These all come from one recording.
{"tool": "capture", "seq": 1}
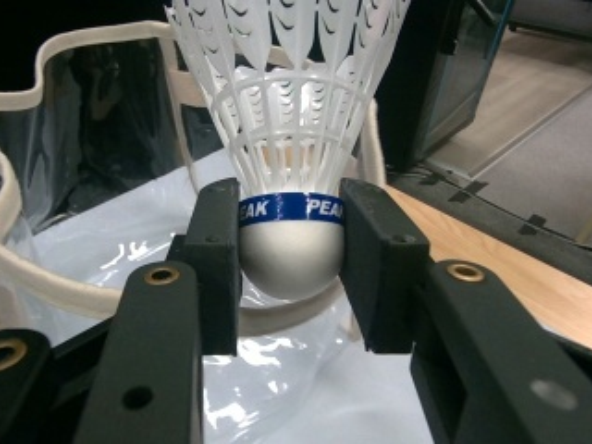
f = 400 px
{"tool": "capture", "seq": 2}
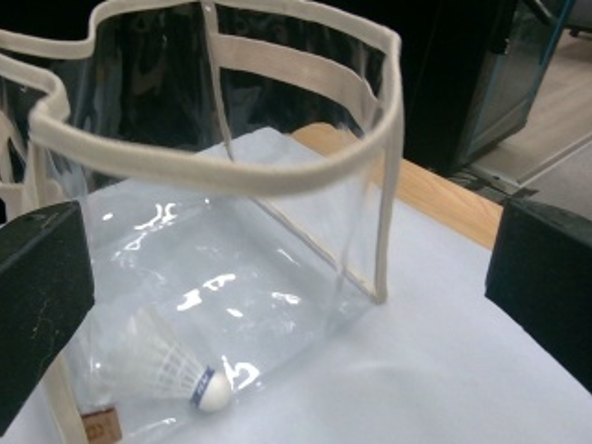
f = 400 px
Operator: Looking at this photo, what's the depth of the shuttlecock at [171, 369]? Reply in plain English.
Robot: Seen from the camera, the shuttlecock at [171, 369] lies at a depth of 245mm.
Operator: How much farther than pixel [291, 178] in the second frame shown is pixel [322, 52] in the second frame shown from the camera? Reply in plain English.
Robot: Measured from the camera, pixel [322, 52] in the second frame shown sits behind pixel [291, 178] in the second frame shown by 174mm.
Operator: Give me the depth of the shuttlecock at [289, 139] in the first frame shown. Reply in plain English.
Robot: From the look of it, the shuttlecock at [289, 139] in the first frame shown is 99mm from the camera.
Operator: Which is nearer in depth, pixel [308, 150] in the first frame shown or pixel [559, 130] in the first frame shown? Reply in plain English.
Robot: From the camera's viewpoint, the closer of pixel [308, 150] in the first frame shown and pixel [559, 130] in the first frame shown is pixel [308, 150] in the first frame shown.
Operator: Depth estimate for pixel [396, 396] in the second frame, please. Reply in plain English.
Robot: The camera is separated from pixel [396, 396] in the second frame by 275mm.
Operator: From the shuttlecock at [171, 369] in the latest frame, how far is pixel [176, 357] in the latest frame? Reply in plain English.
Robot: Pixel [176, 357] in the latest frame lies at a distance from the shuttlecock at [171, 369] in the latest frame of about 7mm.
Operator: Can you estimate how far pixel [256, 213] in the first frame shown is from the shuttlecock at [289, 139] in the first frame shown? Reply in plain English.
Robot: As the crow flies, the shuttlecock at [289, 139] in the first frame shown to pixel [256, 213] in the first frame shown is 20mm.
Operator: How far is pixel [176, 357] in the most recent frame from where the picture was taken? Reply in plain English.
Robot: Measured from the camera, pixel [176, 357] in the most recent frame is 249mm away.
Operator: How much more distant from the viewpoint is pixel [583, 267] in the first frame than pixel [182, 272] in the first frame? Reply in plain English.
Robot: The distance from the camera to pixel [583, 267] in the first frame minus the distance to pixel [182, 272] in the first frame comes out to 1328mm.
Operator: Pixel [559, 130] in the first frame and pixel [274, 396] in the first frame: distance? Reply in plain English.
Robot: Pixel [559, 130] in the first frame and pixel [274, 396] in the first frame are 2307mm apart.
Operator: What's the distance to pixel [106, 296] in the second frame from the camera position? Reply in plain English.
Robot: The distance between the lens and pixel [106, 296] in the second frame is 334mm.
